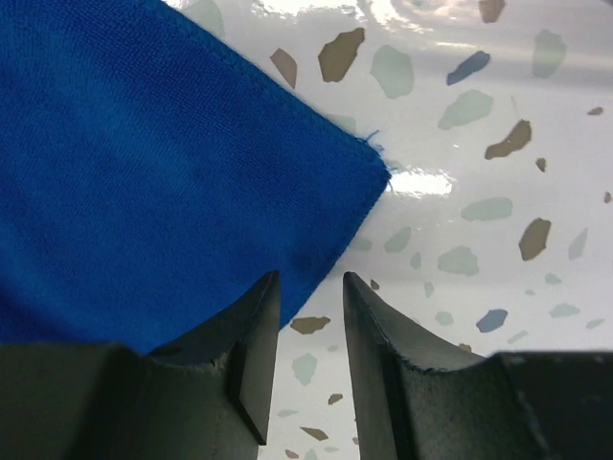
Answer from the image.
Point [362, 99] or point [232, 384]: which one is farther away from the camera?
Point [362, 99]

Along the viewing direction, how far away is point [289, 148]?
Around 0.146 m

Which is nearest the camera out of point [383, 288] and point [545, 65]?
Point [545, 65]

In this picture, how far from the camera is point [599, 168]?
Around 0.150 m

what is distance of point [131, 128] to the camera
Around 0.142 m

I need the actual distance from point [289, 148] to point [545, 65], not the on-screen one.
Around 0.097 m

